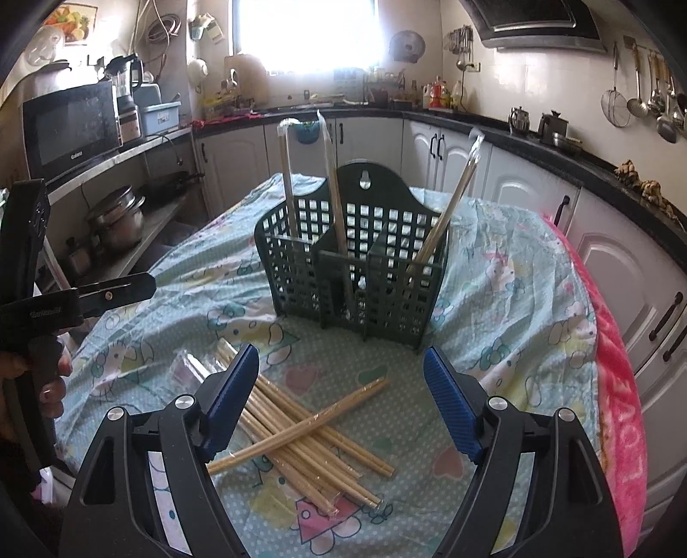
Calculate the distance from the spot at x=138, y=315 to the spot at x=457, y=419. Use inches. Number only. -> 16.1
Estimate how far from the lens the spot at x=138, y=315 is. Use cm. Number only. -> 30.4
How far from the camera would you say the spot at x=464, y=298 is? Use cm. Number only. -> 31.0
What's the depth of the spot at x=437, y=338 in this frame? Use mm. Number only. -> 268
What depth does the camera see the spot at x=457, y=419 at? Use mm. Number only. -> 77
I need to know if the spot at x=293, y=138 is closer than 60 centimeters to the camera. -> no
